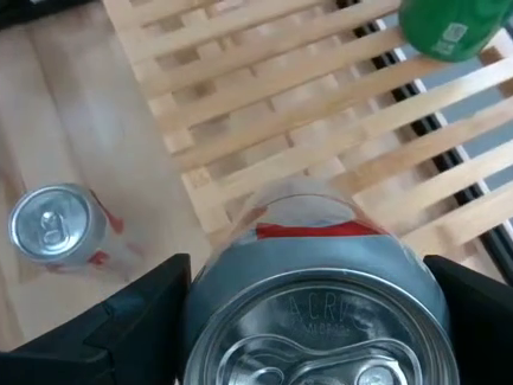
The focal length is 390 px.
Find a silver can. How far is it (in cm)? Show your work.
Position in the image: (65, 230)
Edges: (72, 270), (80, 186)
Size in the image = √((80 - 72)² + (270 - 186)²) = 84 px
Physical size ≈ 5.8 cm
Distance from the camera = focal length · physical size / size in the image = 390 · 5.8 / 84 = 26.9 cm
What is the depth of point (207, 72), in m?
0.249
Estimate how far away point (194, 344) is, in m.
0.073
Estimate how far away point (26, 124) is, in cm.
40.3
